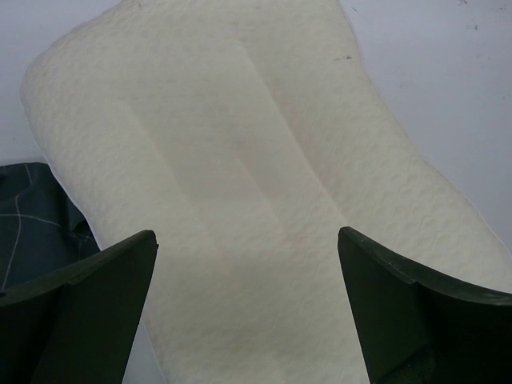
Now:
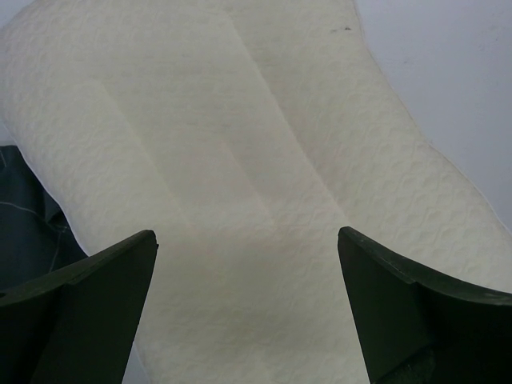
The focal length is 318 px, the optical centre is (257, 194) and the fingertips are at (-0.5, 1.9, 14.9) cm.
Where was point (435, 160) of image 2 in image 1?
[429, 173]
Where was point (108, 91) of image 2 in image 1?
[134, 111]
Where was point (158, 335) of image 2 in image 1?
[176, 335]
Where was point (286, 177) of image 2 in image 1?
[294, 189]
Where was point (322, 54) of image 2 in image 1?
[326, 79]
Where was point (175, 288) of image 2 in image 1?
[192, 291]
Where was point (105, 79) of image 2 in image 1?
[132, 100]
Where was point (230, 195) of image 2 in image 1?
[243, 205]
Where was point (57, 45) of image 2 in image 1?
[90, 70]
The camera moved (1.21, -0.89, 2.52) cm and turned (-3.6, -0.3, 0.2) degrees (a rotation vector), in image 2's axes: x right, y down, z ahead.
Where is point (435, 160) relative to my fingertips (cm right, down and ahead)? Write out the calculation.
Match in image 1: (429, 173)
Lens distortion: small
With the camera's turn undone = (429, 173) rotated by (3.6, 0.3, -0.2) degrees = (432, 152)
Parallax in y = 152 - 160 = -8 px, too small to triangulate
Depth by eye ≈ 24.7 cm
Right of the camera ≈ 14.0 cm
Down from the camera ≈ -2.7 cm
Offset = (right, down, depth) - fingertips = (14.0, -2.7, 24.7) - (-0.5, 1.9, 14.9) = (14.5, -4.6, 9.8) cm
Between the fingers? no
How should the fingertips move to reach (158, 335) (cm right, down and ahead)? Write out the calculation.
Match in image 1: (176, 335)
Lens distortion: small
With the camera's turn undone = (176, 335) rotated by (3.6, 0.3, -0.2) degrees = (180, 312)
Parallax in y = 312 - 335 = -23 px
Pixels from centre = 312 - 194 = 118 px
Depth = (focal length * move down - pixels from centre * move ahead) / parallax = (318 * (-0.89) - 118 * 2.52) / (-23) = (-283.02 - 297.36) / (-23) = -580.38 / (-23) = 25.2 cm
Right of the camera = (x - centre x) * depth / focal length = (158 - 257) * 25.2 / 318 = -7.8 cm
Down from the camera = (y - centre y) * depth / focal length = (335 - 194) * 25.2 / 318 = 11.2 cm
Offset = (right, down, depth) - fingertips = (-7.8, 11.2, 25.2) - (-0.5, 1.9, 14.9) = (-7.3, 9.3, 10.3) cm
Between the fingers? no
